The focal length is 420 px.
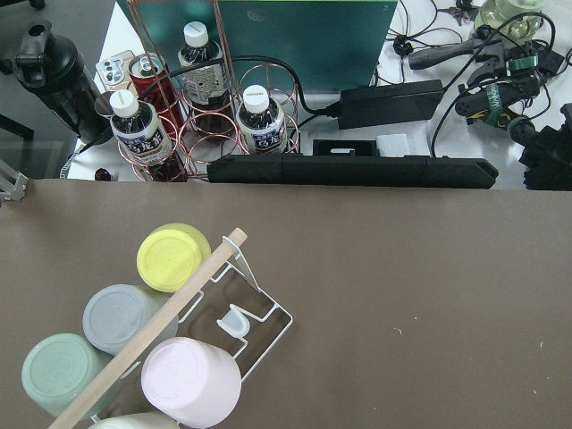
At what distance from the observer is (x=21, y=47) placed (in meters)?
0.558

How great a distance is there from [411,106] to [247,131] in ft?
1.050

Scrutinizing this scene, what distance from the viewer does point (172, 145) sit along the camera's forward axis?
0.602 m

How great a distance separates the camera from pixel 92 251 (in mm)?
547

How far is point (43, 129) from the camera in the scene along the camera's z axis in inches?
64.24

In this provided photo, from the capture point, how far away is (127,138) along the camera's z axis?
0.530 m

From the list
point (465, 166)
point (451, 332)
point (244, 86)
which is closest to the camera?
point (451, 332)

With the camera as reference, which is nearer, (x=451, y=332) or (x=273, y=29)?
(x=451, y=332)

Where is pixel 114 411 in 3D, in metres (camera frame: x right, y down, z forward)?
(-0.196, 0.223, 0.474)

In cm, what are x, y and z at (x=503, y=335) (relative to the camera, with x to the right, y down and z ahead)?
(25.7, 14.1, 49.1)

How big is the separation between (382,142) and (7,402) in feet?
2.036

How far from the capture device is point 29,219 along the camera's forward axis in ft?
1.859

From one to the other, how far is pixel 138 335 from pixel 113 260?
235mm

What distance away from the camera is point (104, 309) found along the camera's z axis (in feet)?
1.173

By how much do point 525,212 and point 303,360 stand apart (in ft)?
1.156

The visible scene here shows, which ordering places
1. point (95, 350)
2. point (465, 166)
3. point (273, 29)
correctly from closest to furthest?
point (95, 350)
point (465, 166)
point (273, 29)

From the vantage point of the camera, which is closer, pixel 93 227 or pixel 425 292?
pixel 425 292

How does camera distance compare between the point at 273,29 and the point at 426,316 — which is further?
the point at 273,29

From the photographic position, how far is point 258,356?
1.610ft

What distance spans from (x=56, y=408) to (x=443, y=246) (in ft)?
1.492

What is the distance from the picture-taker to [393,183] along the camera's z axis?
0.570 metres

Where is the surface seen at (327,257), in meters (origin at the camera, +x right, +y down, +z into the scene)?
(0.053, 0.053, 0.536)

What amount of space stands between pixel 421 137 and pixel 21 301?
0.648m
